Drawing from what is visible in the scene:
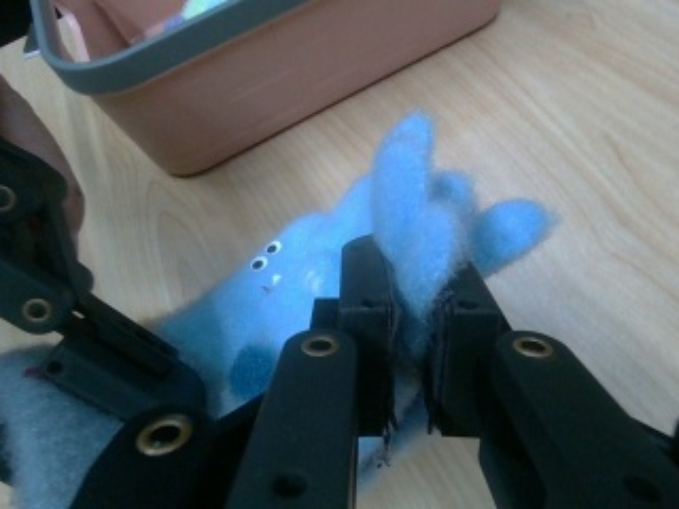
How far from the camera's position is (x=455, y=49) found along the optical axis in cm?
29.0

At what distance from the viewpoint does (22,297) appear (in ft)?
0.261

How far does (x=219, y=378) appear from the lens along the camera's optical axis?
11.2cm

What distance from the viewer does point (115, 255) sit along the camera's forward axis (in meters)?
0.266

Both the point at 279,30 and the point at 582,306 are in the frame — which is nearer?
the point at 582,306

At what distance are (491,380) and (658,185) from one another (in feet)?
0.664

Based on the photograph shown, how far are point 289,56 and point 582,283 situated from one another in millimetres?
183

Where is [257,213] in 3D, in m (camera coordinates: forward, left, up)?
(0.259, 0.045, 0.023)

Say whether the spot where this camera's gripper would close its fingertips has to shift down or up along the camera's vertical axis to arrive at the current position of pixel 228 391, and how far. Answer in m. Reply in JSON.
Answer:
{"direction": "down", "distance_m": 0.026}

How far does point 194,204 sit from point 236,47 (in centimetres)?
9.2

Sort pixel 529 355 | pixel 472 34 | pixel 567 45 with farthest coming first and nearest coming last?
pixel 472 34
pixel 567 45
pixel 529 355

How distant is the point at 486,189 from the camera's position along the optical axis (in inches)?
9.21

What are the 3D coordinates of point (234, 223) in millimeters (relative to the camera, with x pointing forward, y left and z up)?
(258, 58, 17)

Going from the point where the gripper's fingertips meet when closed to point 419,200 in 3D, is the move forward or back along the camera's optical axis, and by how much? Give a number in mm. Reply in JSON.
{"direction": "back", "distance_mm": 18}

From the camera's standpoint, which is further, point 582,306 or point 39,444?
point 582,306

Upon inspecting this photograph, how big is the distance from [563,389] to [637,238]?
181 mm

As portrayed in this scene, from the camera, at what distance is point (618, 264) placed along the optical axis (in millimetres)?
201

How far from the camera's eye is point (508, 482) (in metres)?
0.062

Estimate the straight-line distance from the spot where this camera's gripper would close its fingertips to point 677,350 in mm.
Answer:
143

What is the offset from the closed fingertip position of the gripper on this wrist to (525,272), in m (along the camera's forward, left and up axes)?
(0.096, -0.073, -0.002)

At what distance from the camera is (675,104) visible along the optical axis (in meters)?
0.235

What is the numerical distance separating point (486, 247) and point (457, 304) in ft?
0.123

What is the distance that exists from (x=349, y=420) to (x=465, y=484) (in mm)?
143

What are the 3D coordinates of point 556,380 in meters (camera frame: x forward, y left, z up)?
(0.061, -0.030, -0.017)

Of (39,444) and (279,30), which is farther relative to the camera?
(279,30)

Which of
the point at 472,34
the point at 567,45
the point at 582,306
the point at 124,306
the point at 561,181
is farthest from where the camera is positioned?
the point at 472,34

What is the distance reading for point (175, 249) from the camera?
259mm
